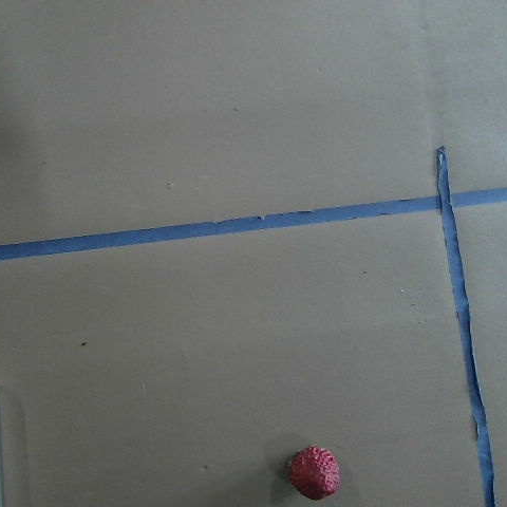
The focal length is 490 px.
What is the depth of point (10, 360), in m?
0.32
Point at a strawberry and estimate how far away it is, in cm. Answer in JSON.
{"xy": [313, 467], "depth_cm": 30.6}
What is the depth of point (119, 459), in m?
0.32
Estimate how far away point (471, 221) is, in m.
0.35
